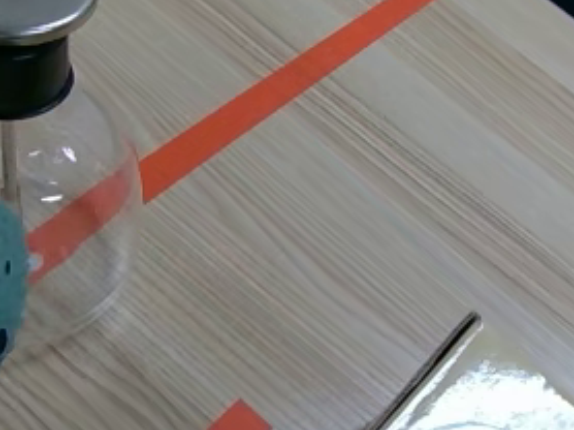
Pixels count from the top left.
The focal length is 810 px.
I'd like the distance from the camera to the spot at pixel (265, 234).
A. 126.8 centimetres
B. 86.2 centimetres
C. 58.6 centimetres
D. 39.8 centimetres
D.

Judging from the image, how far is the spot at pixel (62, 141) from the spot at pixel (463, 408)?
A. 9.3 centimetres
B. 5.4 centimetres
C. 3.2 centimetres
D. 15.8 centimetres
D.

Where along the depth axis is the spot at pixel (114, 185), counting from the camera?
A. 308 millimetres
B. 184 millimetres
A.

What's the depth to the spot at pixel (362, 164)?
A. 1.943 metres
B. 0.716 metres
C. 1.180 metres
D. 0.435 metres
D.

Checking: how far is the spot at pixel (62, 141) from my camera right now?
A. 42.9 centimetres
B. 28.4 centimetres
B.

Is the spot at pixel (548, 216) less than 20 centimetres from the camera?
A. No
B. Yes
A.

